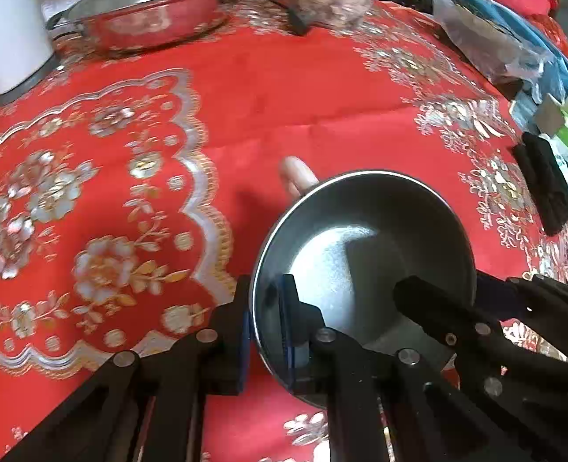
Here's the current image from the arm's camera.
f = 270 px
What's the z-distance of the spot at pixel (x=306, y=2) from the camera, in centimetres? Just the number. 27.9
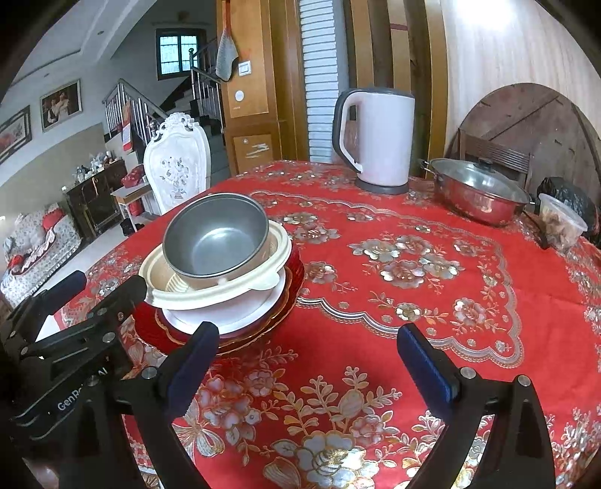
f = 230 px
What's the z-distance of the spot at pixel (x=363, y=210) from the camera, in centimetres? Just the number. 43.0
